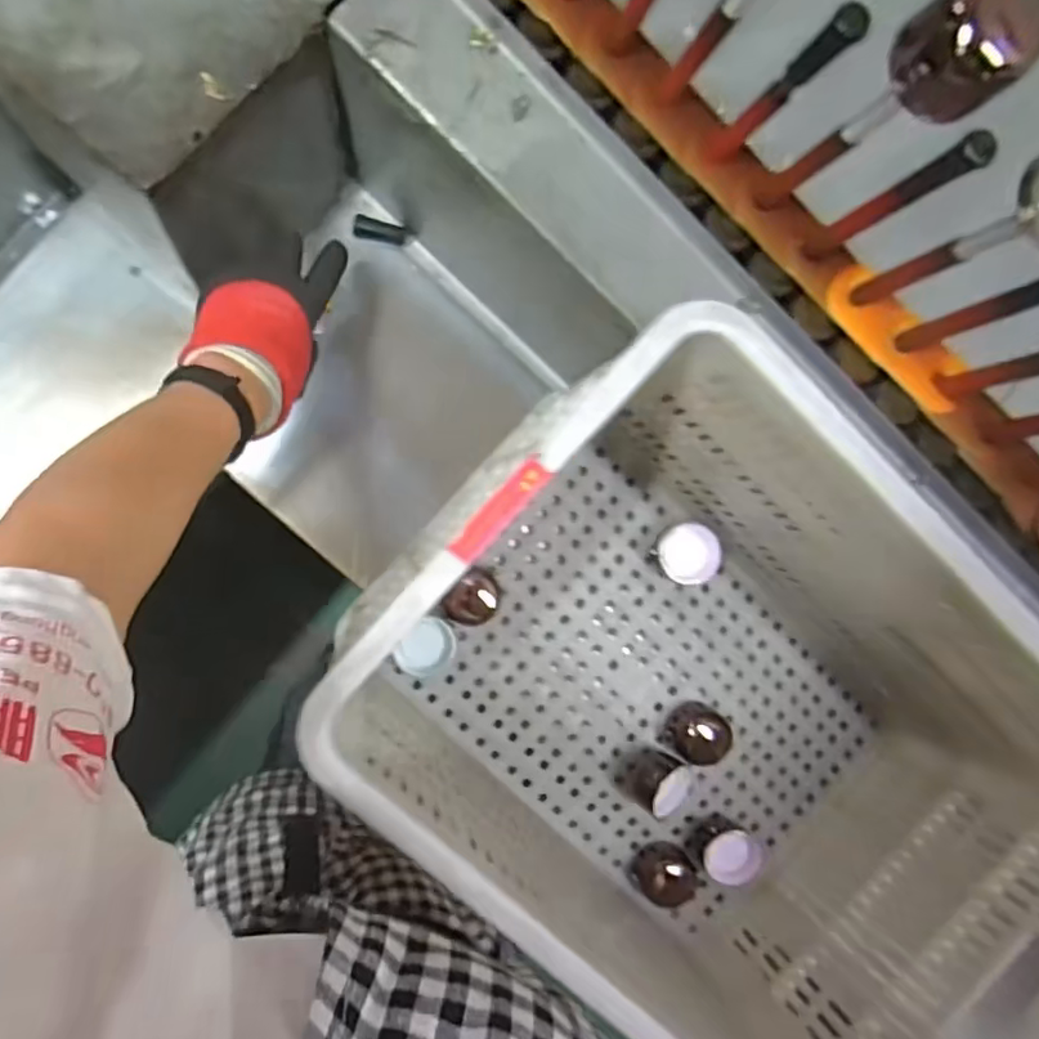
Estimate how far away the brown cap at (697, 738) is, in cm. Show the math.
Edges: (671, 711), (726, 755)
Actual size ≈ 7.0 cm
Size in pixels = sqrt((726 - 671)^2 + (755 - 711)^2) = 70 px
Focal length ≈ 720 px
Depth = focal length * actual size / size in pixels = 720 * 7.0 / 70 = 72.0 cm
